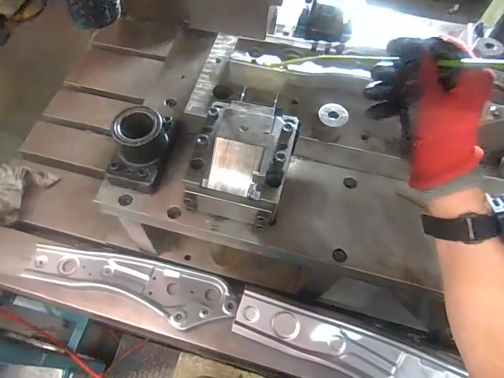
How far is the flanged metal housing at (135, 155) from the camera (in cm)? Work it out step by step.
Edges: (148, 107), (127, 188)
Physical size ≈ 12.5 cm
Apparent size = √((148 - 127)² + (188 - 107)²) = 84 px
Focal length ≈ 330 px
Depth = focal length · physical size / apparent size = 330 · 12.5 / 84 = 49.1 cm
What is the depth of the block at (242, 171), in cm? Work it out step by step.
Edges: (255, 103), (225, 218)
Physical size ≈ 16.5 cm
Apparent size = √((255 - 225)² + (218 - 103)²) = 119 px
Depth = focal length · physical size / apparent size = 330 · 16.5 / 119 = 45.8 cm
